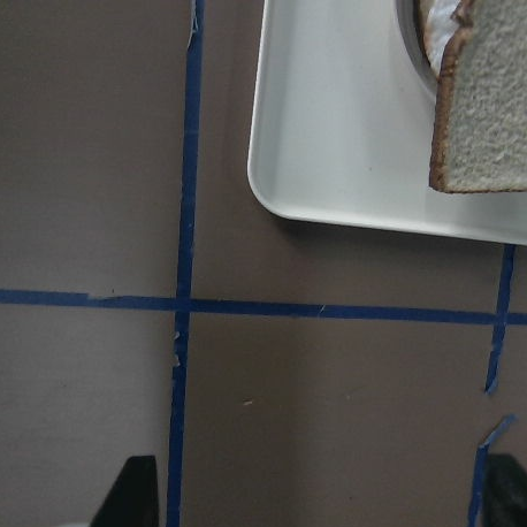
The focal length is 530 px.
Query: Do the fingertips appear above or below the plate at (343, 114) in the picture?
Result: Below.
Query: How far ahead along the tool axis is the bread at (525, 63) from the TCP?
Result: 12.9 centimetres.
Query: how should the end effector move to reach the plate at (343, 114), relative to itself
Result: 3.7 centimetres right, then 15.0 centimetres up, then 23.4 centimetres forward.
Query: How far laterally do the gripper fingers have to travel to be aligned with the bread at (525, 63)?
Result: 11.7 centimetres right.
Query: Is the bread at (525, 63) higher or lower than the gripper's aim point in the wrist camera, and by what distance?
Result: 15.5 centimetres up.
